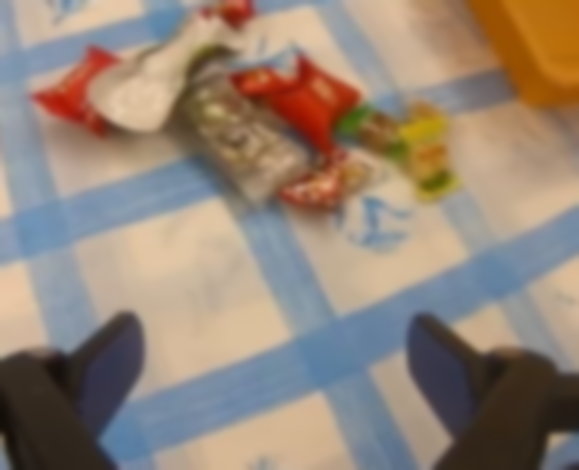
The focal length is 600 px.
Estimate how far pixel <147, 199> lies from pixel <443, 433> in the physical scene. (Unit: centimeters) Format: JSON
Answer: {"answer_cm": 19.8}
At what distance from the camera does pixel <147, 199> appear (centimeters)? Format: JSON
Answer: {"answer_cm": 31.7}
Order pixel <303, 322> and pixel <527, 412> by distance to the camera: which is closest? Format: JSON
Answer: {"answer": "pixel <527, 412>"}
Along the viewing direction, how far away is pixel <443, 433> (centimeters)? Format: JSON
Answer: {"answer_cm": 28.5}
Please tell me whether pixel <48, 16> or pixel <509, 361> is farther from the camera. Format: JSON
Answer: {"answer": "pixel <48, 16>"}
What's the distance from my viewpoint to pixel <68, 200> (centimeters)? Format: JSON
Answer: {"answer_cm": 30.9}
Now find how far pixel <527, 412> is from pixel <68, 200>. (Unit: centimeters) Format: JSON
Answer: {"answer_cm": 28.0}
